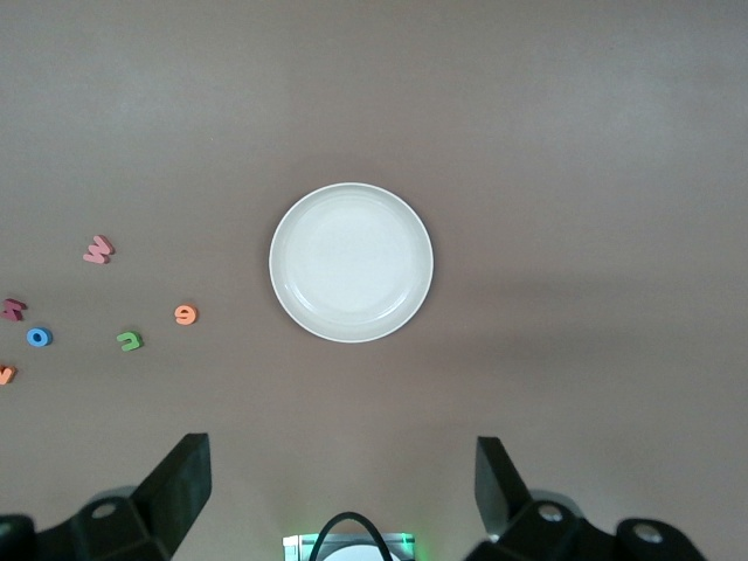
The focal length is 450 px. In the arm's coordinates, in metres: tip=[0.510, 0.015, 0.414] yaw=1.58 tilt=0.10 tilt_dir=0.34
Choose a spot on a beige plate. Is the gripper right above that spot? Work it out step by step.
Beige plate: at (352, 263)
Spot straight below the gripper: (353, 259)
Gap right in the picture ≈ -0.001 m
Gap up in the picture ≈ -0.005 m
Picture right, in the arm's axes = (cos(yaw), sin(yaw)) = (cos(1.58), sin(1.58)) = (-0.009, 1.000)
Picture up, in the arm's axes = (-sin(yaw), cos(yaw)) = (-1.000, -0.009)
Move = gap right * picture right + gap up * picture up = -0.001 * (-0.009, 1.000) + (-0.005) * (-1.000, -0.009) = (0.005, -0.001) m
New position = tip + move = (0.510, 0.015) + (0.005, -0.001) = (0.515, 0.014) m
Distance to move = sqrt(0.005^2 + (-0.001)^2) = 0.005 m
Lined up (within 0.02 m)? 0.005 < 0.02, so yes
